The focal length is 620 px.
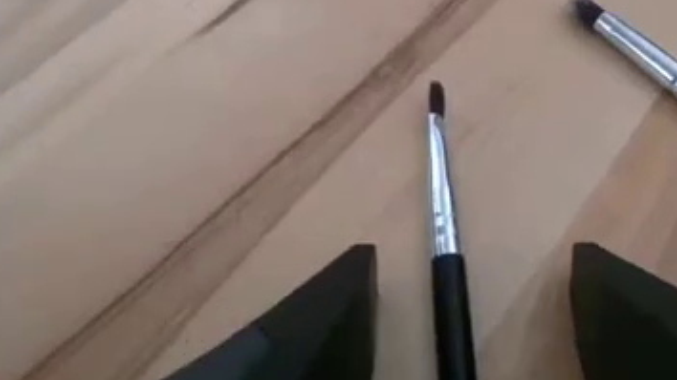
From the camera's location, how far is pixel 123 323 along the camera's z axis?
0.382 feet

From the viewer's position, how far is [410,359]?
107 mm

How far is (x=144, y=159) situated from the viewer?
0.13 meters

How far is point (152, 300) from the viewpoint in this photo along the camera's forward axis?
0.12m

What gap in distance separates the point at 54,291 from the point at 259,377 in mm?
70

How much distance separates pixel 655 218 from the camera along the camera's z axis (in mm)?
113

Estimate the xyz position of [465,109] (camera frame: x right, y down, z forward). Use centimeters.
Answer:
(2.7, -1.7, 12.9)

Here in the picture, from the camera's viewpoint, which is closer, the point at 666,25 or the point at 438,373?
the point at 438,373

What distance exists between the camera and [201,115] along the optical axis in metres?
0.14

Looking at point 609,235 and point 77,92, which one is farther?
point 77,92

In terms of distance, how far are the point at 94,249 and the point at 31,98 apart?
42mm

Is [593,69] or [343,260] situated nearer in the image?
[343,260]

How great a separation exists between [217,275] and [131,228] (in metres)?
0.02

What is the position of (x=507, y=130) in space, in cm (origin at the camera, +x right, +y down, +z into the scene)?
(3.5, -1.2, 12.5)

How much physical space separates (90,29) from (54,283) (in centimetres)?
6.2

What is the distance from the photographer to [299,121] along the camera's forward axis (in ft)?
0.43

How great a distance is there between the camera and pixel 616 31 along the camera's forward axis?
0.428 feet

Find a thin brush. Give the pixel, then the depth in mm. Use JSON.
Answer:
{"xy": [452, 300], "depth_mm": 108}
